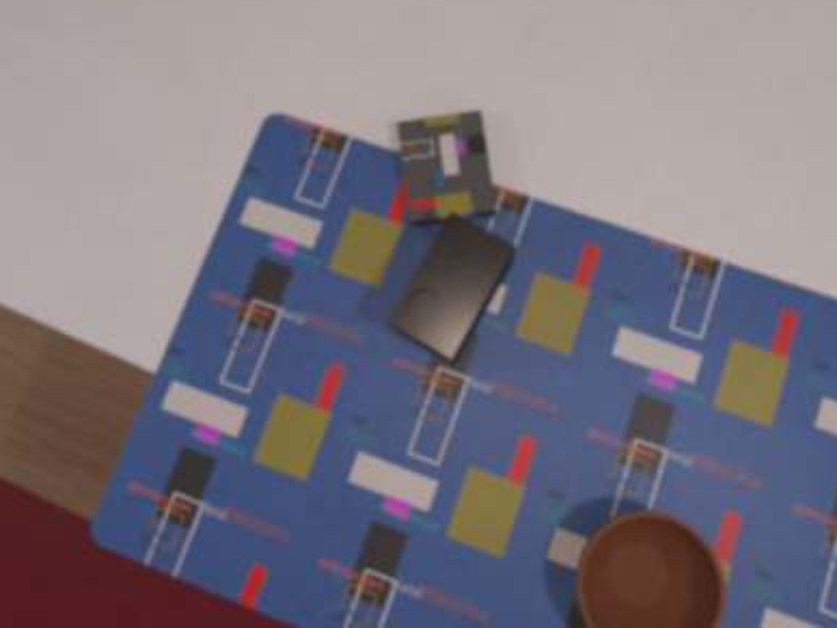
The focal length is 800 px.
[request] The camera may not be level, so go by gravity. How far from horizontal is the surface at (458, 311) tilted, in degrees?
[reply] approximately 0°
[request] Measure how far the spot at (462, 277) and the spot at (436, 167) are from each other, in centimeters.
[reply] approximately 11.2 cm
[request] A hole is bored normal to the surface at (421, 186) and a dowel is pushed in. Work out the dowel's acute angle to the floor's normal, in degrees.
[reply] approximately 0°
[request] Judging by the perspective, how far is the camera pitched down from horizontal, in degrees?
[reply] approximately 82°
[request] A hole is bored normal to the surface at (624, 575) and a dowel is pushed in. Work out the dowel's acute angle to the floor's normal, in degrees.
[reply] approximately 0°
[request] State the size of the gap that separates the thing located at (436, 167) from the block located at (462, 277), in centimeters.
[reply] approximately 0.9 cm
